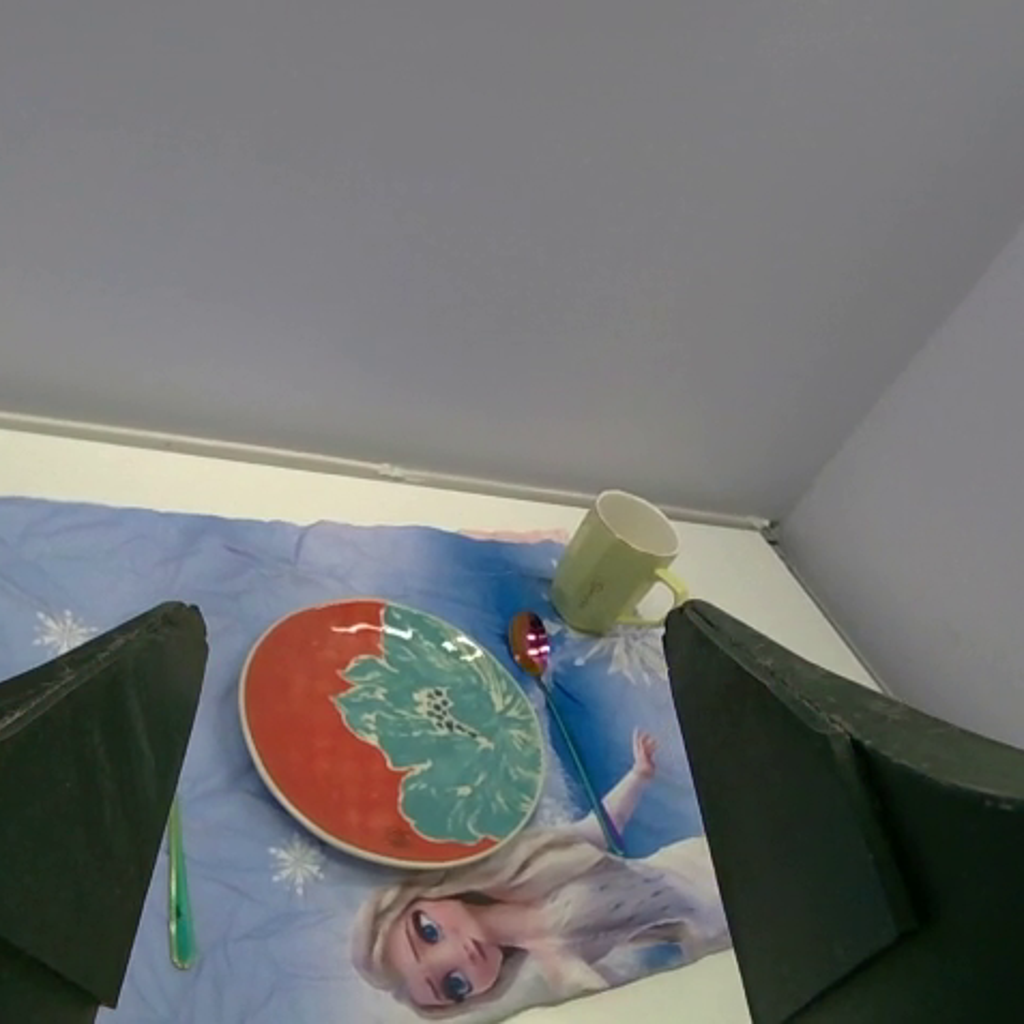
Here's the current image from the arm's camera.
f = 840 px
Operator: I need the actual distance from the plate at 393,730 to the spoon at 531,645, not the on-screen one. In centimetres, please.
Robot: 15.7cm
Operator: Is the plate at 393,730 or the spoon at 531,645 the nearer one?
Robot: The plate
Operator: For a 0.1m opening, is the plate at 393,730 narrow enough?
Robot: No
